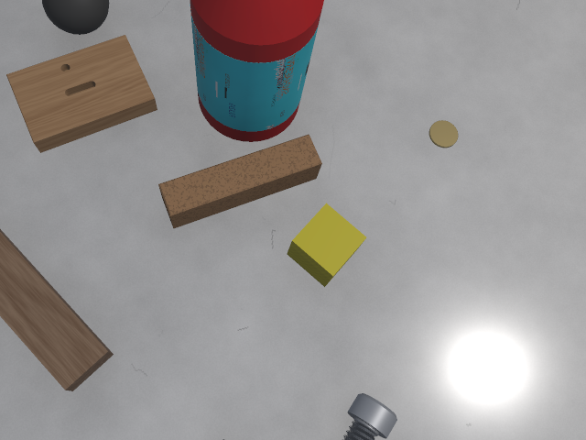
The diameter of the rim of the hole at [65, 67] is 5 mm.
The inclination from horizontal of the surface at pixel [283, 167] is 0°.
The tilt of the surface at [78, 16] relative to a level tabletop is 64°.
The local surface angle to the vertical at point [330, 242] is 90°.
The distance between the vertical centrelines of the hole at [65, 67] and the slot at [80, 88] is 17 mm.
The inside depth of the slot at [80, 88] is 7 mm.
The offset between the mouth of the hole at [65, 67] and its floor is 6 mm.
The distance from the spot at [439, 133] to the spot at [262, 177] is 128 mm.
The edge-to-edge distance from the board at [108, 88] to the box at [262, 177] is 57 mm.
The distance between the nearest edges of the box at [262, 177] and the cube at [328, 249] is 25 mm.
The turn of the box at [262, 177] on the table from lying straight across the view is 22°.
